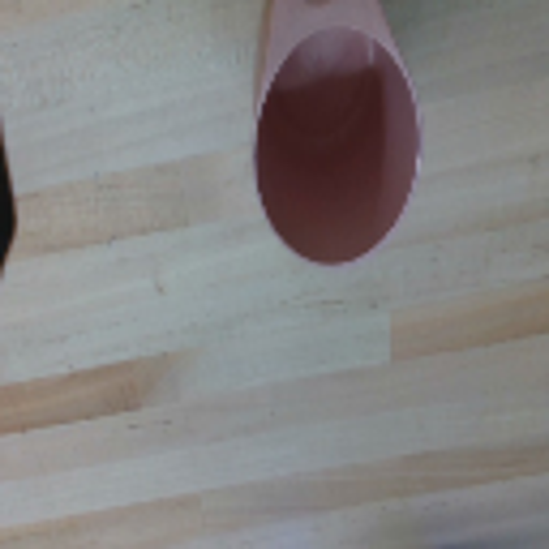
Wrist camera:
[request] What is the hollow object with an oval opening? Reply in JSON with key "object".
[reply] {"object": "cup"}
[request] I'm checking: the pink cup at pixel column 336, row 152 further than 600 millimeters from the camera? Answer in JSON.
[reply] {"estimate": false}
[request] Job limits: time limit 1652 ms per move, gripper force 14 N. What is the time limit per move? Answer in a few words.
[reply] 1652 ms
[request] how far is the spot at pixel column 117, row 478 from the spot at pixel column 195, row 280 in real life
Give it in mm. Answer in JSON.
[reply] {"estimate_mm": 161}
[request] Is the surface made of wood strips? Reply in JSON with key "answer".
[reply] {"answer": "yes"}
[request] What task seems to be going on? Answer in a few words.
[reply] reaching for a pink cup
